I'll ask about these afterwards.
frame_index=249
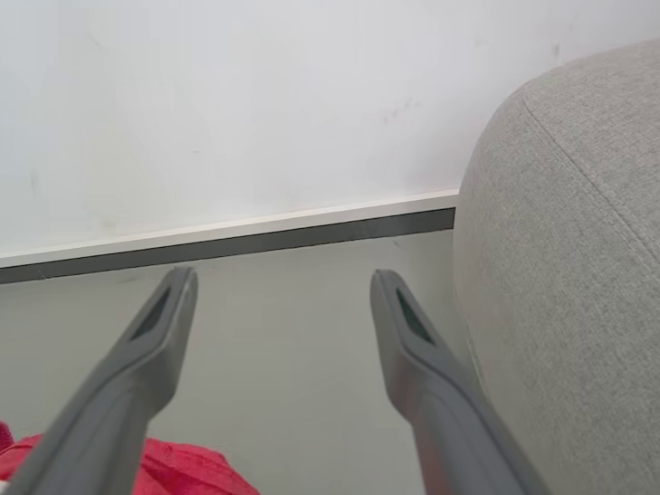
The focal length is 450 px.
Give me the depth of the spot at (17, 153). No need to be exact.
Maybe 63 cm.
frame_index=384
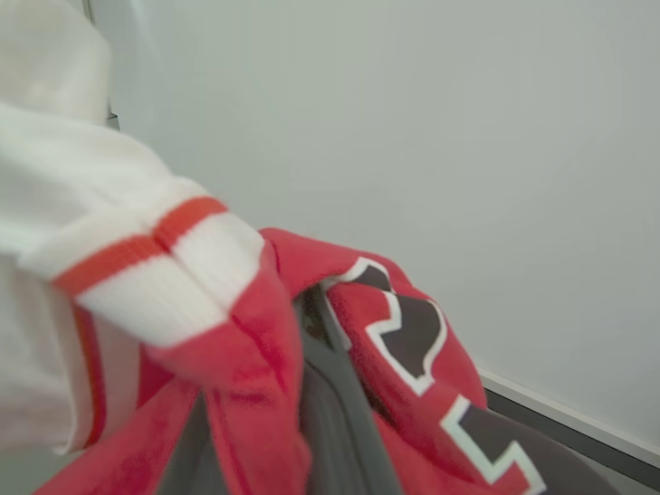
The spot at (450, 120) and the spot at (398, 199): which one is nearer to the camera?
The spot at (450, 120) is closer to the camera.
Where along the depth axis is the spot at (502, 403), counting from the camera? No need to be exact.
The spot at (502, 403) sits about 71 cm away.
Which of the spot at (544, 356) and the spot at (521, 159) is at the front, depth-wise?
I'd say the spot at (521, 159).
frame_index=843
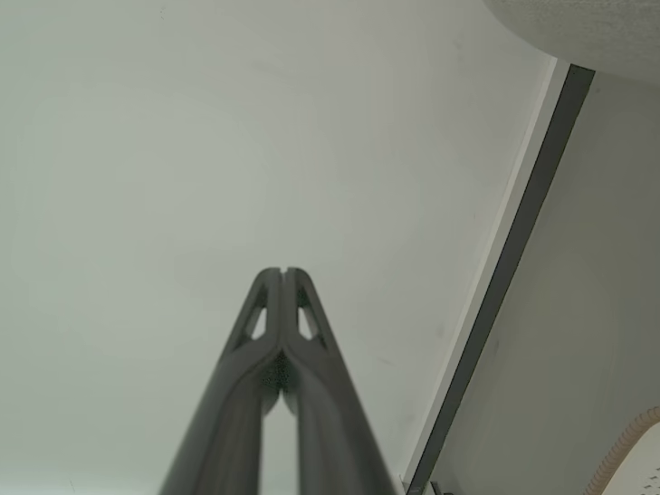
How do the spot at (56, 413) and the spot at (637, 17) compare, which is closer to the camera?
It looks like the spot at (637, 17) is nearer.
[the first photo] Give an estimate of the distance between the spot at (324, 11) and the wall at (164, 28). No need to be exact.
Roughly 19 cm.
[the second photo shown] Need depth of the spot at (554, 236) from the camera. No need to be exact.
60 cm or so.
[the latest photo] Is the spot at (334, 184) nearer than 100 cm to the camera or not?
Yep.
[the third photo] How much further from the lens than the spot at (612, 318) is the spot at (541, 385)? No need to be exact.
Around 12 cm, I think.
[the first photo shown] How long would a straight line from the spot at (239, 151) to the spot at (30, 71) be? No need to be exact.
Close to 29 cm.
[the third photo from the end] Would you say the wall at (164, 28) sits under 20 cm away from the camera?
Nope.
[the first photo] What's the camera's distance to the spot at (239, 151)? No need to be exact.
It's roughly 63 cm from the lens.
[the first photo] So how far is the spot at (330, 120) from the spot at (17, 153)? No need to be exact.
That's roughly 47 cm.
